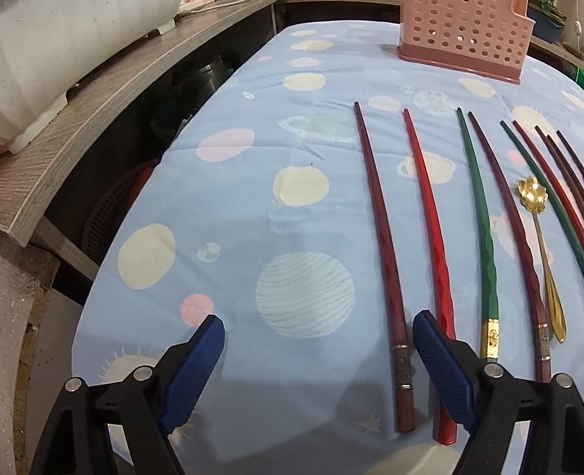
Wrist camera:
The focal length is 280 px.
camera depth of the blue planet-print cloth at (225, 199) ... 175 millimetres
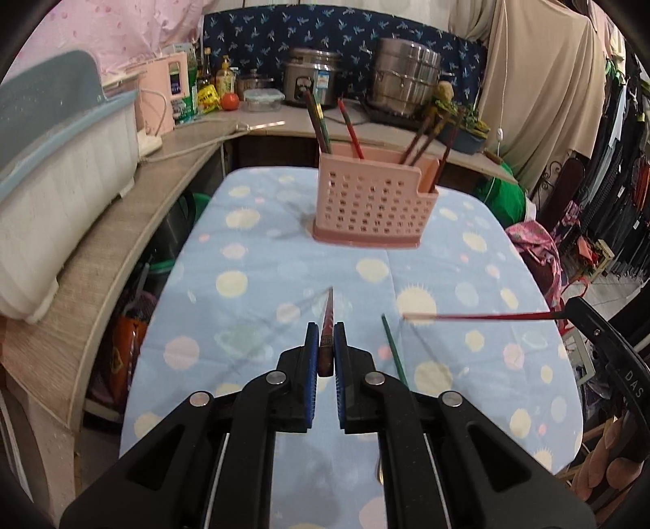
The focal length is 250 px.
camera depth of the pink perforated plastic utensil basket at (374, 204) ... 346 millimetres
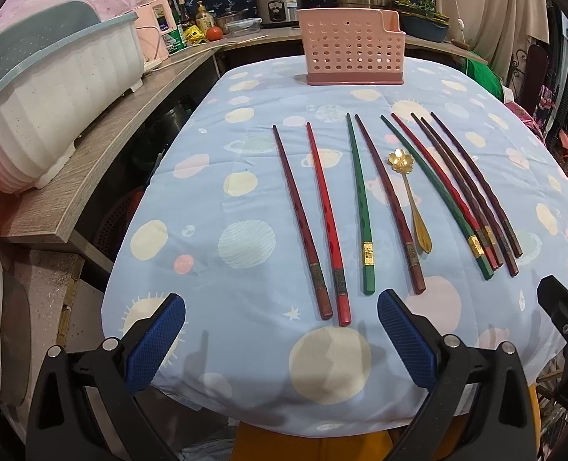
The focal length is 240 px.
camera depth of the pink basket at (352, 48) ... 292 millimetres
